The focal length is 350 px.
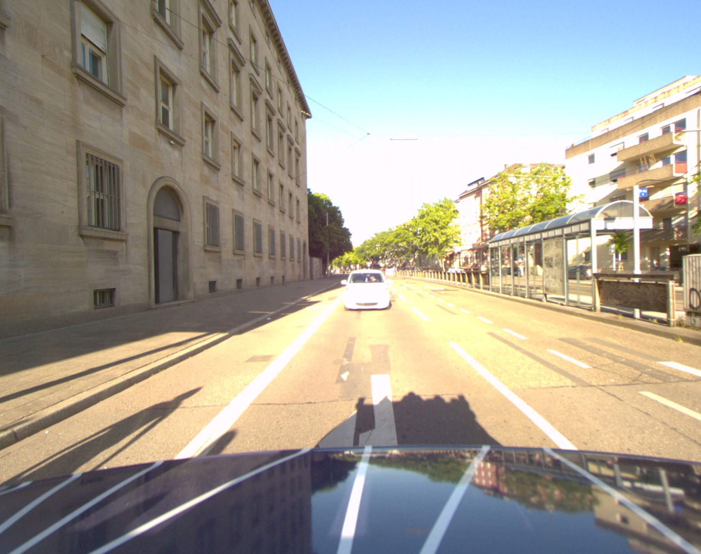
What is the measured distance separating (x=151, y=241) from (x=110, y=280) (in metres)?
2.29

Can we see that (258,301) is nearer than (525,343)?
No

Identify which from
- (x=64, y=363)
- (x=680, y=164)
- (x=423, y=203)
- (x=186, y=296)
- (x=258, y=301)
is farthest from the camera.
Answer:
(x=423, y=203)

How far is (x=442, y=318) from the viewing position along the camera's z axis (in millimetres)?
10647

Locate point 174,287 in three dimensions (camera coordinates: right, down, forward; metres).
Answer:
(-6.99, 0.43, 14.37)

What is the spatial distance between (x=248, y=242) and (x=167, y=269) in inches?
322

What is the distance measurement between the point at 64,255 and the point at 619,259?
44086 millimetres

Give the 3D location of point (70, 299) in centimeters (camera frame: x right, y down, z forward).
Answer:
(-690, 54, 904)

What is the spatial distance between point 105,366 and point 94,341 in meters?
2.36

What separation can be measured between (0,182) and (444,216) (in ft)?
201

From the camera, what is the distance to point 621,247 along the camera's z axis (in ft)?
99.8

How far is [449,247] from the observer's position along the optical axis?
62.8 m

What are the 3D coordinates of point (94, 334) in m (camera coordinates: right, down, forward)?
(-6.10, 1.37, 8.72)

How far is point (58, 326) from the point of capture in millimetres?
8640

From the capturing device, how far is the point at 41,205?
8285 mm

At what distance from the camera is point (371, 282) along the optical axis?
14515 millimetres

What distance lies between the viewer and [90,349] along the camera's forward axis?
7302mm

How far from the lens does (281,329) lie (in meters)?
10.0

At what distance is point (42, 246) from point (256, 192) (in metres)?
15.2

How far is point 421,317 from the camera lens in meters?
11.1

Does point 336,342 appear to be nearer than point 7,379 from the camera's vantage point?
No

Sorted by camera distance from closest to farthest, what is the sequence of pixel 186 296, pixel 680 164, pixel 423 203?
pixel 186 296
pixel 680 164
pixel 423 203
